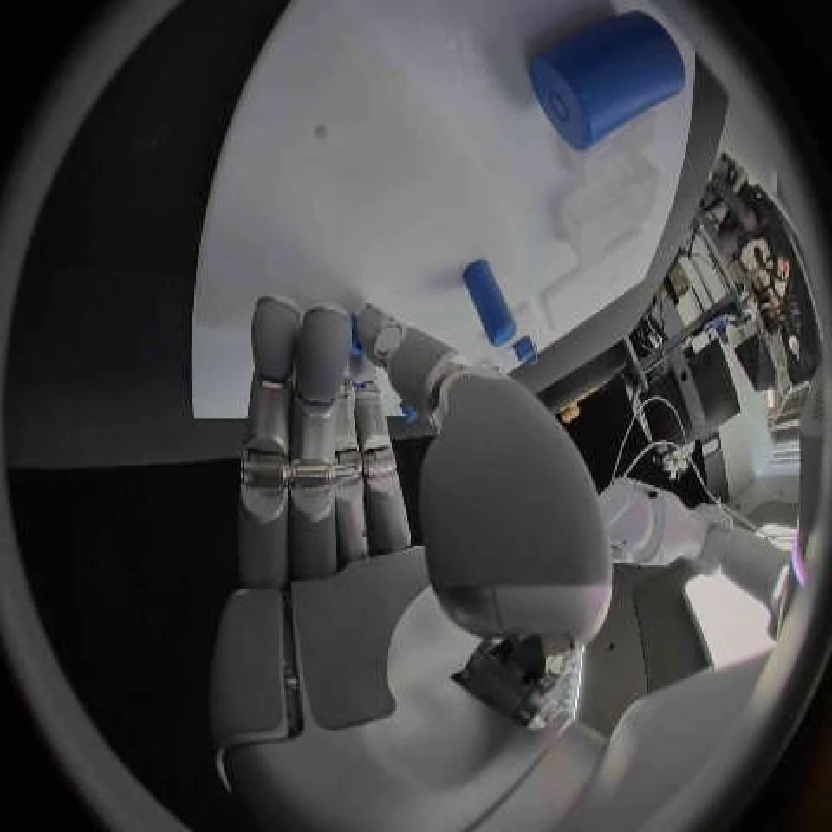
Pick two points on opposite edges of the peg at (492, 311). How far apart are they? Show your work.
Physical span: about 4.0 cm
Edge pixels: (471, 264), (507, 343)
Apparent span = sqrt((507 - 471)^2 + (343 - 264)^2) = 87 px
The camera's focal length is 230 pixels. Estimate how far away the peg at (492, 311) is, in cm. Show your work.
Distance from the camera = focal length * physical span / apparent span = 230 * 4.0 / 87 = 10.6 cm
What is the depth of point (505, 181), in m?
0.085
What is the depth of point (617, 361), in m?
1.009
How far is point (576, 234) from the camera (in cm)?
12.4
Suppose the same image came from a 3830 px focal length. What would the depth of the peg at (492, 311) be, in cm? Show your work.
Distance from the camera = focal length * physical span / apparent span = 3830 * 4.0 / 87 = 176.1 cm
